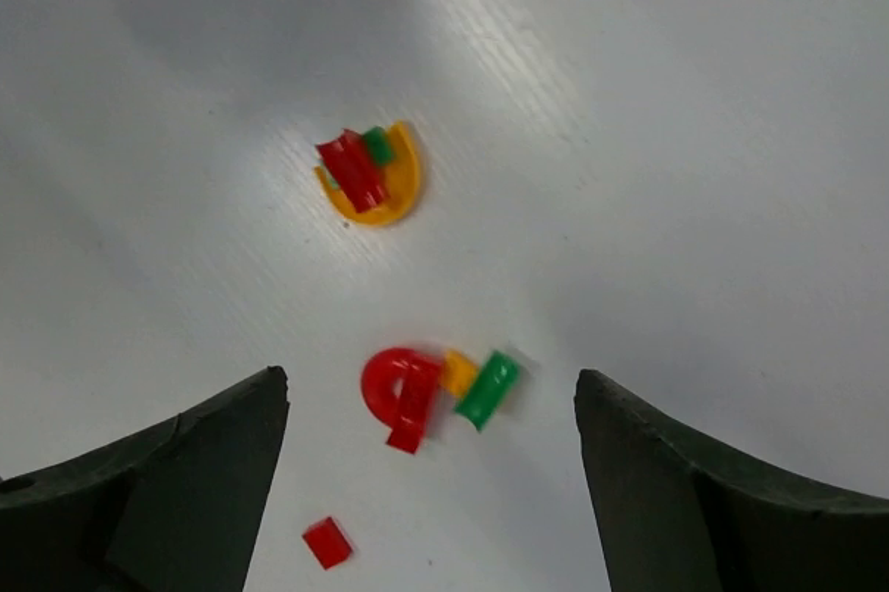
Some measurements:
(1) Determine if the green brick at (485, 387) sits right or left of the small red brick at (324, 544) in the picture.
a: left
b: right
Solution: b
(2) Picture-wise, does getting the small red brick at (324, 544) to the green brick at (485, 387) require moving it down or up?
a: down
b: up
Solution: b
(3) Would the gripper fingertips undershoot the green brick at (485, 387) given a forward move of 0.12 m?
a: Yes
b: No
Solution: b
